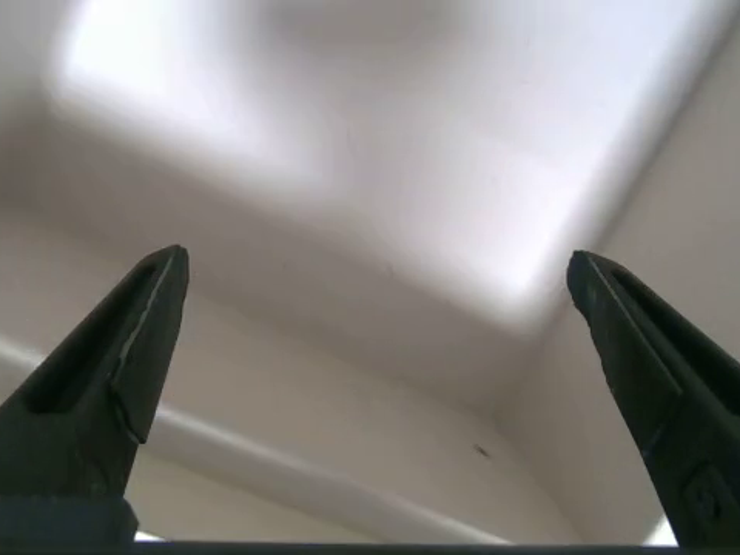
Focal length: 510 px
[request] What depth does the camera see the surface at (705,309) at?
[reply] Somewhere near 0.221 m.
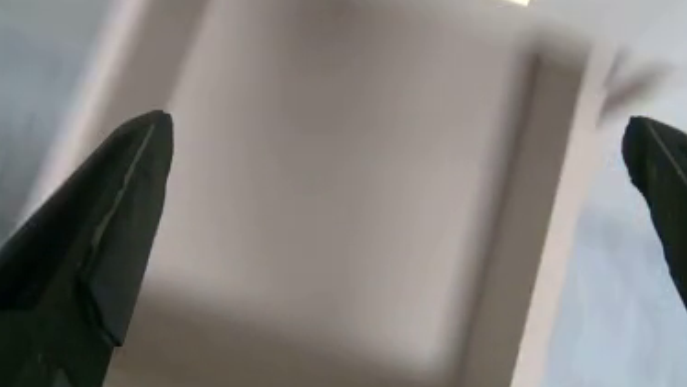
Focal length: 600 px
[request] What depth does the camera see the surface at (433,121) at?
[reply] Somewhere near 0.555 m.
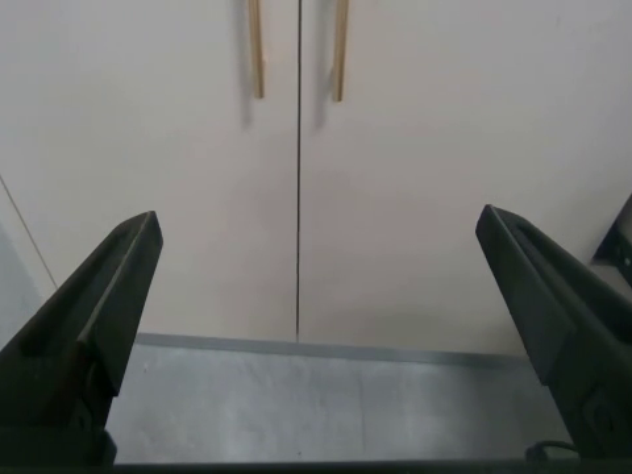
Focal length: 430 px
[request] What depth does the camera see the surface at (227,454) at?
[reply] Somewhere near 0.688 m.
